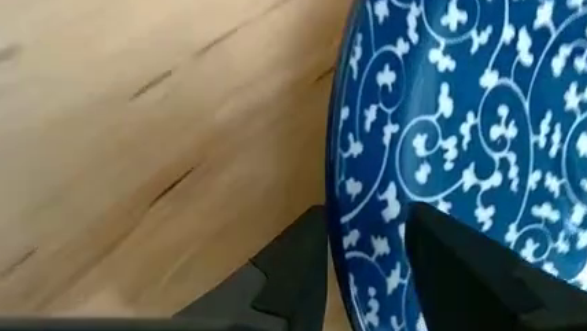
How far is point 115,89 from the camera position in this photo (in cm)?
10.3

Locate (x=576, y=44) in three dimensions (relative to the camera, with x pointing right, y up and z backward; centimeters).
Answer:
(8.8, 3.8, -12.9)

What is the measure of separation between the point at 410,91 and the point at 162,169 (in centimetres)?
6.4

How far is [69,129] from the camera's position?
0.333ft

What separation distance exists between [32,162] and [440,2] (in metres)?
0.10

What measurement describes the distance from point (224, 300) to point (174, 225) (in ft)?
0.17

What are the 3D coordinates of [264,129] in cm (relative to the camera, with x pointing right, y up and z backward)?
(-0.7, 0.9, -11.4)

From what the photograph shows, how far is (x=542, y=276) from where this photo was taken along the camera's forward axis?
0.07 metres

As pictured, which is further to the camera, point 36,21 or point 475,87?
point 475,87

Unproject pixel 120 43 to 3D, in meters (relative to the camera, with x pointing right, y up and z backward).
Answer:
(-0.039, 0.028, -0.102)

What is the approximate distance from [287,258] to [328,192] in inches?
1.37

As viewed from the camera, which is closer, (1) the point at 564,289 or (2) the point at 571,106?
(1) the point at 564,289

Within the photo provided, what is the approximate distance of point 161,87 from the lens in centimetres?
10.6

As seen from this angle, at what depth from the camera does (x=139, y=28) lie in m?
0.10

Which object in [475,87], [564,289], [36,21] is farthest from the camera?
[475,87]

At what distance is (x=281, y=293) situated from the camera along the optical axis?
0.206ft

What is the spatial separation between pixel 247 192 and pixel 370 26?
0.05 metres

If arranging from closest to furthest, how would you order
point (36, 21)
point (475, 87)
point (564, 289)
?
point (564, 289) → point (36, 21) → point (475, 87)

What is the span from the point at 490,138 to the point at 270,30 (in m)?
0.07

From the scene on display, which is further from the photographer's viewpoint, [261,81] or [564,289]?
[261,81]

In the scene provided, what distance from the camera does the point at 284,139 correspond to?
0.381ft

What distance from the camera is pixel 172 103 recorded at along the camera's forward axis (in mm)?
107

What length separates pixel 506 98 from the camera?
12.3cm
